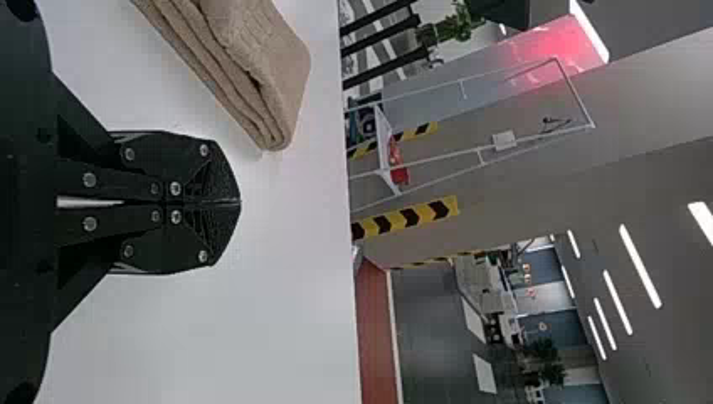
From the camera, how far is point x=547, y=175? Answer in meters. Around 2.03 meters.
Point x=239, y=103 further away than point x=333, y=36? Nope.
How far off is point x=639, y=347 from whoever took this picture? Answer in meters. Around 6.54 meters.
I'd like to know how much farther point x=654, y=303 is than point x=434, y=73 from where the camera is. Answer in meters. Around 2.40 meters.
what is distance of point x=401, y=142 to the camera
Answer in meters. Around 2.62 meters.
How long would a straight line from point x=333, y=36 to point x=434, y=73 be? Answer in meters. Around 2.13 meters.
How far do you reckon point x=239, y=103 is from point x=639, y=347? Answer in meters. Around 8.49 meters.
how far apart point x=401, y=142 and point x=654, y=303
Answer in meters. Around 5.00 meters.
